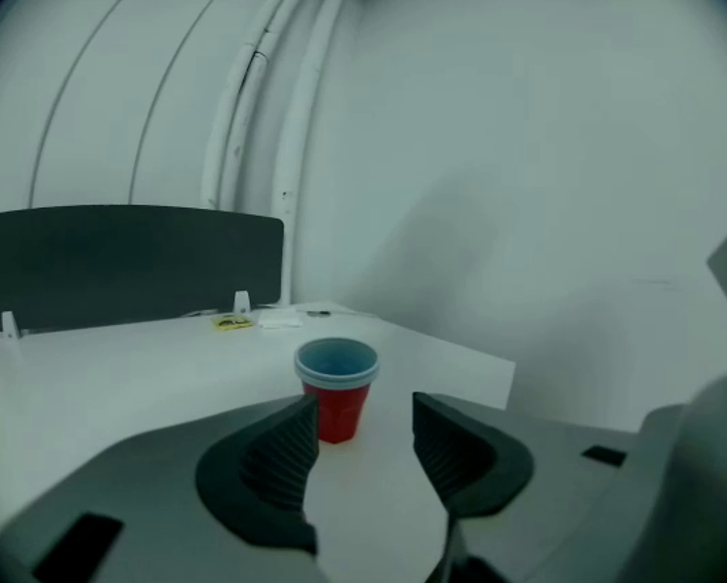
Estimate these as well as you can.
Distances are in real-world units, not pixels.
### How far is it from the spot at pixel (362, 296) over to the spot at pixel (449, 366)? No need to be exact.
Somewhere around 43 cm.

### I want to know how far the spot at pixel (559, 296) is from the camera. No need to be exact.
About 35 cm from the camera.

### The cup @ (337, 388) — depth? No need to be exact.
15 cm from the camera.

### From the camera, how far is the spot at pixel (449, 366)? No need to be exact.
Around 33 cm.

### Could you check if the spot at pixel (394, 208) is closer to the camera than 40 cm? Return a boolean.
False

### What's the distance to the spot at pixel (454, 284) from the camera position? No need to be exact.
I'd say 51 cm.

